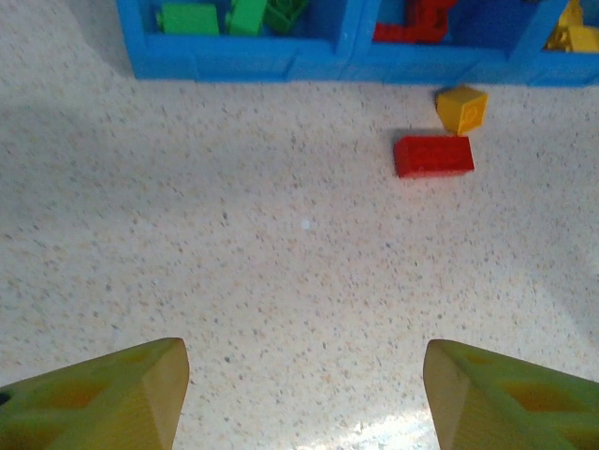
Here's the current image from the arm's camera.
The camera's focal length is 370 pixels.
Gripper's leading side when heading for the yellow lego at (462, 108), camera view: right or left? right
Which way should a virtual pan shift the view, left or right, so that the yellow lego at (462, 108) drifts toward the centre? right
